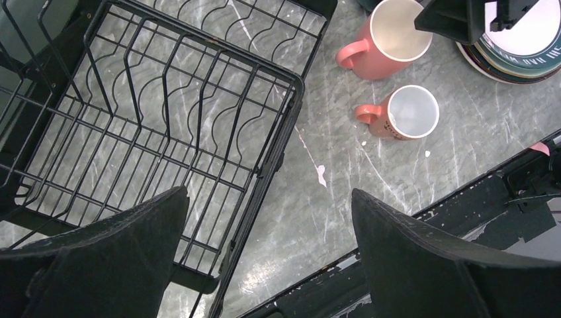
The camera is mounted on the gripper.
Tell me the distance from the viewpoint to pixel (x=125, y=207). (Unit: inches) 15.3in
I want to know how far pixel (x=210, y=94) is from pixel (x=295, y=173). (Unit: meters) 0.169m
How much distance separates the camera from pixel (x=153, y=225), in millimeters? 109mm
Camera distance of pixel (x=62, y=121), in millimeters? 385mm
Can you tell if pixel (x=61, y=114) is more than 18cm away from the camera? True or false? true
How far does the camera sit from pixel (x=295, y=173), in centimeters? 42.2cm
